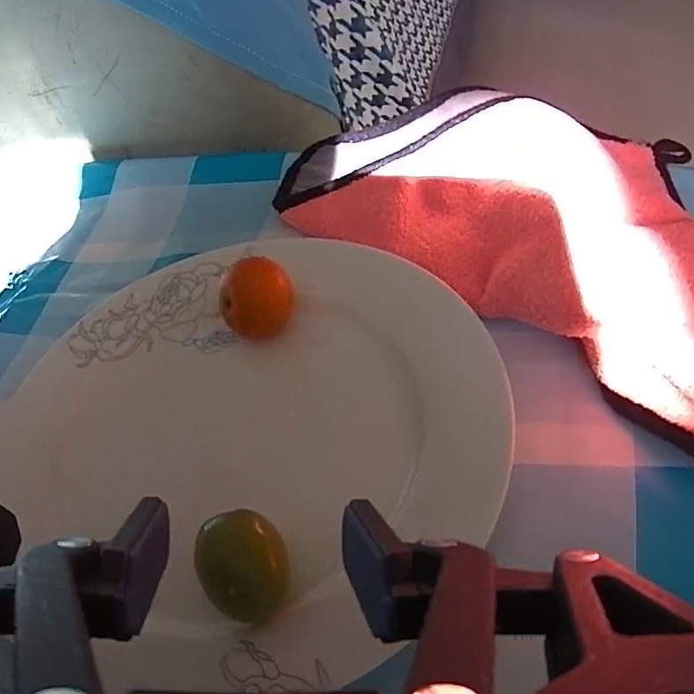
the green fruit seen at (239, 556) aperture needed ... 2.7 centimetres.
